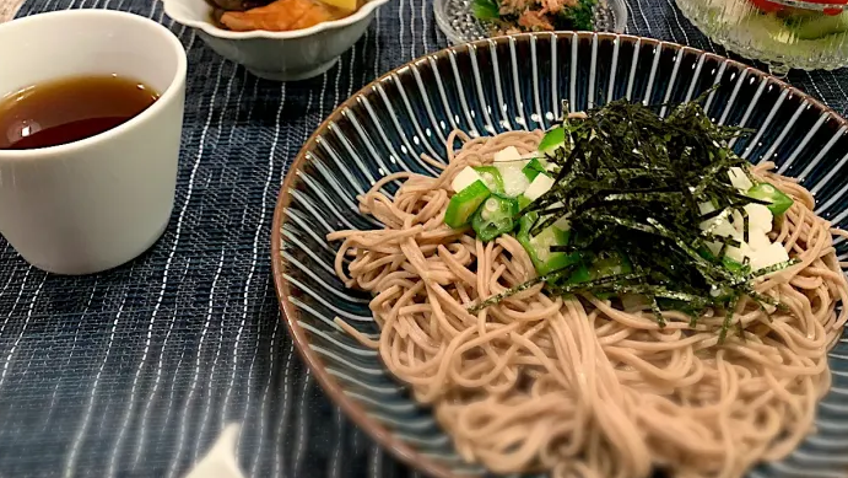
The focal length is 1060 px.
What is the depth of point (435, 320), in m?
0.40
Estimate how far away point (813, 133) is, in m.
0.46
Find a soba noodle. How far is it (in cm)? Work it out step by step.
Position in the image: (589, 349)
Opposite edges: (339, 275), (817, 397)
Span in the image = sqrt((817 - 339)^2 + (397 - 275)^2) = 493 px
Real span: about 18.2 cm
Distance = focal length * real span / span in the image = 1060 * 18.2 / 493 = 39.1 cm
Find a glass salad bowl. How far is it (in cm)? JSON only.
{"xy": [788, 17], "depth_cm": 52.8}
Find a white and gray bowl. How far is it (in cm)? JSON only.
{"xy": [281, 44], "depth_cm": 47.9}
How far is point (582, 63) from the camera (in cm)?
49.6
